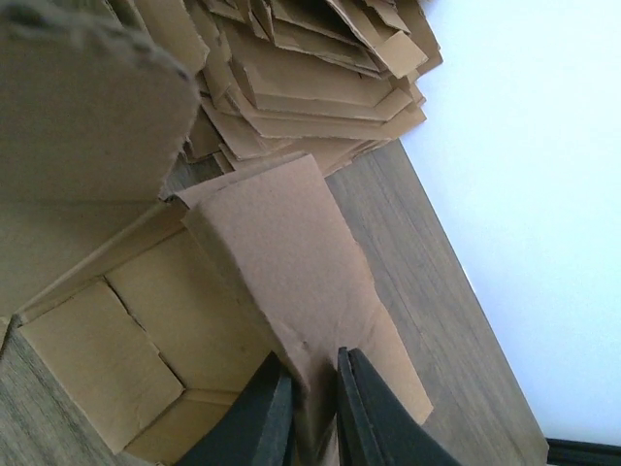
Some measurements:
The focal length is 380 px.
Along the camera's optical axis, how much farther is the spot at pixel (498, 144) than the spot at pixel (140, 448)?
0.306 meters, approximately.
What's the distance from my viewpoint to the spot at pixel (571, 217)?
0.480 meters or so.
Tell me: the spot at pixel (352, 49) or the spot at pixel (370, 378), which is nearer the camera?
The spot at pixel (370, 378) is closer to the camera.
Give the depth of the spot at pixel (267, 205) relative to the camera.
It's about 0.086 meters away.
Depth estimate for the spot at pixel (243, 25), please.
I'd estimate 0.346 meters.
